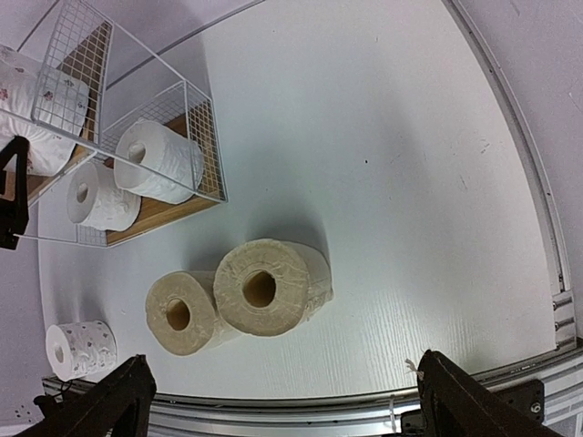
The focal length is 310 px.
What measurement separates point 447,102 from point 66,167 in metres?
0.480

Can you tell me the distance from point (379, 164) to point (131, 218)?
42.9 cm

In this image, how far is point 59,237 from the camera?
0.659 meters

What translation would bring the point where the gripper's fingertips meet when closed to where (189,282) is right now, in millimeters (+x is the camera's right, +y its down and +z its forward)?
(-114, 24, 268)

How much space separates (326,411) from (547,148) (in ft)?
1.544

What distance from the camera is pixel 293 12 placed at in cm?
49.0

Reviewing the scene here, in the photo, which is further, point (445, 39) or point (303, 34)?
point (303, 34)

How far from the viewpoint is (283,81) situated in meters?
0.475

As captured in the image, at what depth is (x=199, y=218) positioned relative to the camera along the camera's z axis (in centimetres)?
49.7

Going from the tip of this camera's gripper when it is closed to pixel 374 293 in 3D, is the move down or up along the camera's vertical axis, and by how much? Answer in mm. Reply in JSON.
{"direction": "down", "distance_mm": 44}

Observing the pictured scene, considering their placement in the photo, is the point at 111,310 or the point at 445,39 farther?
the point at 111,310

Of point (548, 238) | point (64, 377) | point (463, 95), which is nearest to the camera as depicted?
point (548, 238)

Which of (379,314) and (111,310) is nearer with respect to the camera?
(379,314)

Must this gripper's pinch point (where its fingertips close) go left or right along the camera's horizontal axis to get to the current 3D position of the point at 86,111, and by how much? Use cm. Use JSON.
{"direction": "left", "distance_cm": 20.1}

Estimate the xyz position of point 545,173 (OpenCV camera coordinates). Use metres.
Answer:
(0.362, -0.064, 0.329)

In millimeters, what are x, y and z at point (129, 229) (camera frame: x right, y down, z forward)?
(-292, 20, 541)

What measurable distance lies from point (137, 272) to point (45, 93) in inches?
15.54

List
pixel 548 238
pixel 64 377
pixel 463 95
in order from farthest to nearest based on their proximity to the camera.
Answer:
pixel 64 377
pixel 463 95
pixel 548 238

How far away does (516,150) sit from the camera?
1.100 feet

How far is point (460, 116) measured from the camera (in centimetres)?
36.8

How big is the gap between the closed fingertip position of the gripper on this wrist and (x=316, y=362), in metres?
0.341

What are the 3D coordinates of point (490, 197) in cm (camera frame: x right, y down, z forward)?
(26.4, -2.9, 34.4)

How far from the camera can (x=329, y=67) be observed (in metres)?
0.449

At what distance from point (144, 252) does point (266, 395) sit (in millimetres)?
328

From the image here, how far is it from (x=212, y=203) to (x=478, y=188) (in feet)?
1.259

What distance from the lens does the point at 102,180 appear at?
455 mm

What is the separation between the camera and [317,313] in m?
0.409
